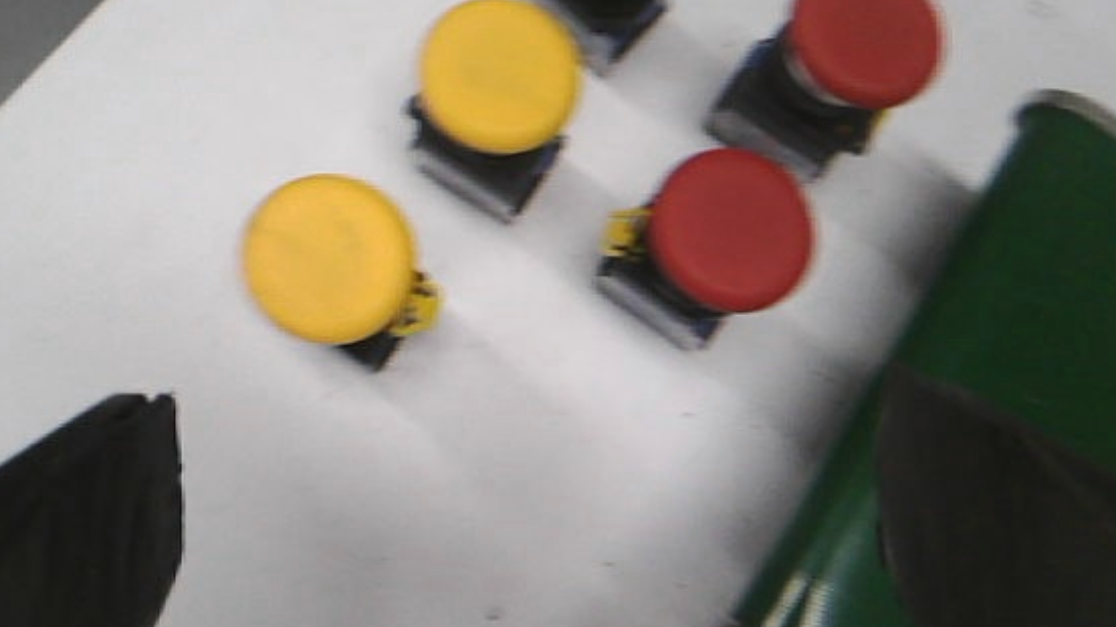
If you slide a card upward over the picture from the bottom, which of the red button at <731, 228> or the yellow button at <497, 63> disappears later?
the yellow button

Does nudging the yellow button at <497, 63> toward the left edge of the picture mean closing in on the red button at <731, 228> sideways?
no

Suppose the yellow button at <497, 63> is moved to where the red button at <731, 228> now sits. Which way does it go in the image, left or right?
right

